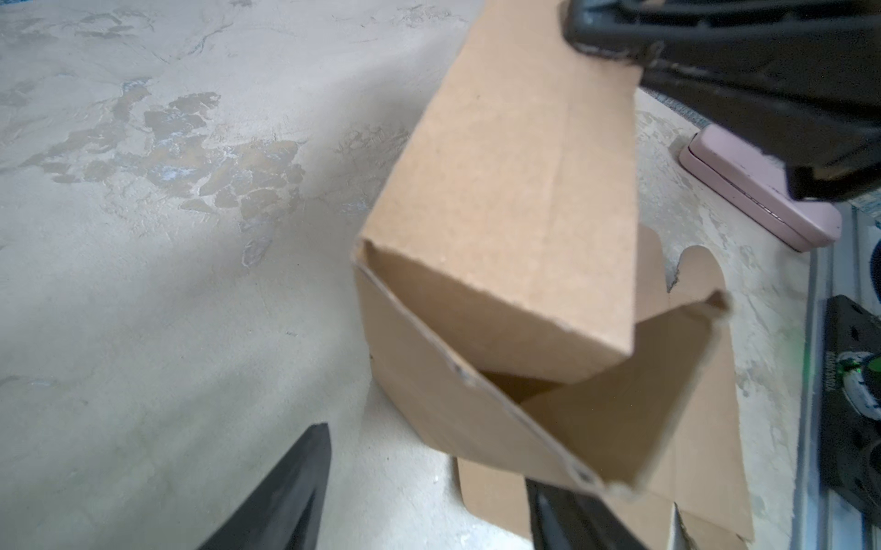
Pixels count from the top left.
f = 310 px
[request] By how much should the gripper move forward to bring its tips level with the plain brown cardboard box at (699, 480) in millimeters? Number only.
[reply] 56
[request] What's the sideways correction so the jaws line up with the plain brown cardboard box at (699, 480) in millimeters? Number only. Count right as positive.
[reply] +176
